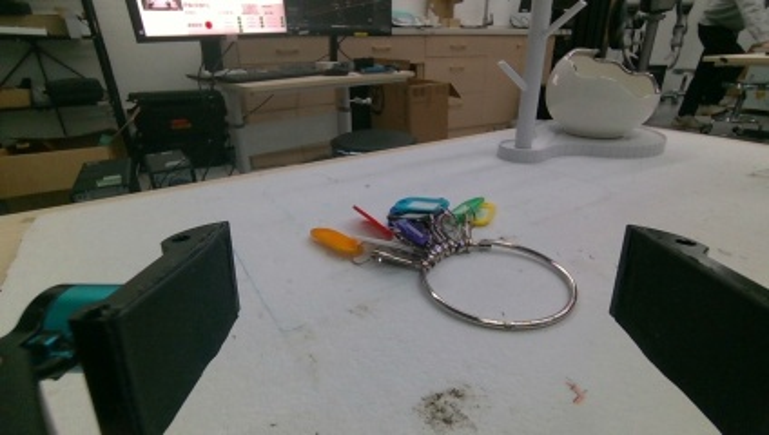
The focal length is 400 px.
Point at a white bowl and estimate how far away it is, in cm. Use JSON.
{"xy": [601, 96], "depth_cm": 47.0}
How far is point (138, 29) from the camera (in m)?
1.368
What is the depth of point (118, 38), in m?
2.527
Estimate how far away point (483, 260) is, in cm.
25.9
